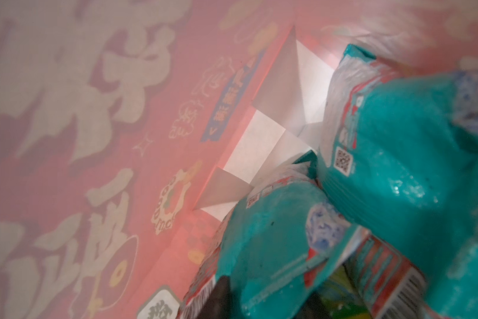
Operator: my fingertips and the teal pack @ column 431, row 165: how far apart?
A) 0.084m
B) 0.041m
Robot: A)
